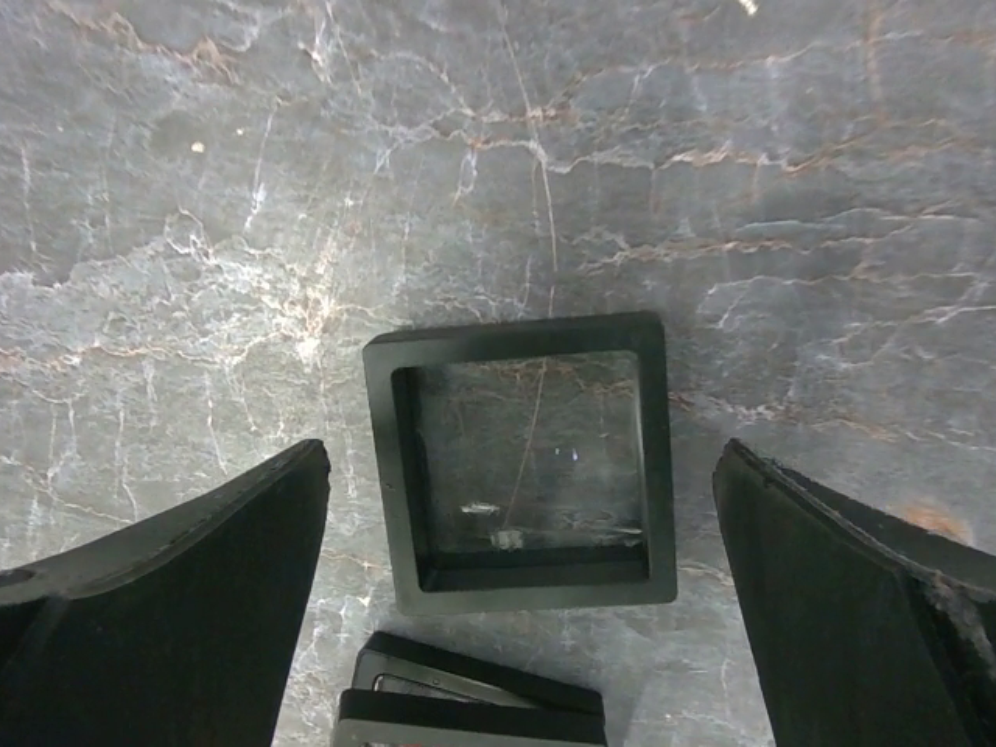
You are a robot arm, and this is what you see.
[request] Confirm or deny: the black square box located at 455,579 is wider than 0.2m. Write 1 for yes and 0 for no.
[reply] 0
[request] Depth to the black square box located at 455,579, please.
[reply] It's 17.4cm away.
